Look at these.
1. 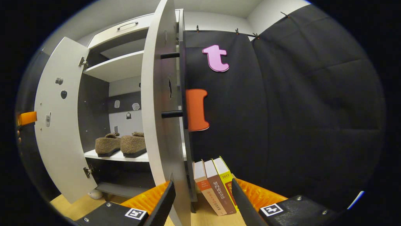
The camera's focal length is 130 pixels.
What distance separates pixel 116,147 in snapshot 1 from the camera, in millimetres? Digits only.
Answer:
450
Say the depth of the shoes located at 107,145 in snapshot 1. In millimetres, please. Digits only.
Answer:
387
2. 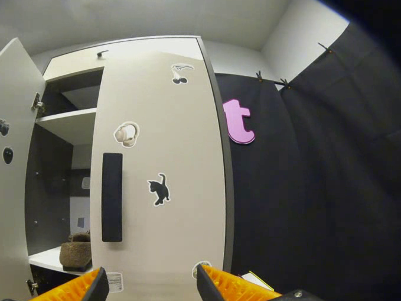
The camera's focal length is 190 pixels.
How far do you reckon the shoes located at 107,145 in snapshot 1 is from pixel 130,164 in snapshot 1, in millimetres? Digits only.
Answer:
396
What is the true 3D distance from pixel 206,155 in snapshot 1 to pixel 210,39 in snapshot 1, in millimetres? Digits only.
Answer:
1117
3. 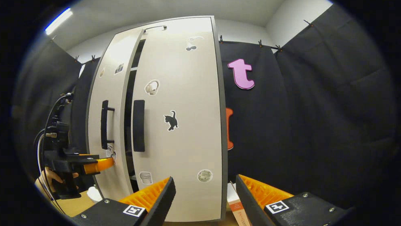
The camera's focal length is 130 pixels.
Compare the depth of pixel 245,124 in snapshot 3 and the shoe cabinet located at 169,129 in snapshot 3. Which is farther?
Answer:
pixel 245,124 in snapshot 3
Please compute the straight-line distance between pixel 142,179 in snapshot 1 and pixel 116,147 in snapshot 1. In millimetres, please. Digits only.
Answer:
250
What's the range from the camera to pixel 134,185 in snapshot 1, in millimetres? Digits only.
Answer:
457
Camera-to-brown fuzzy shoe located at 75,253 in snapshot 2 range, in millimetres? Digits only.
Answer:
287
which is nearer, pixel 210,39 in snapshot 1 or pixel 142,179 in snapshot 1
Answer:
pixel 142,179 in snapshot 1
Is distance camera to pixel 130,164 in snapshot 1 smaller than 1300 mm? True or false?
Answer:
True.
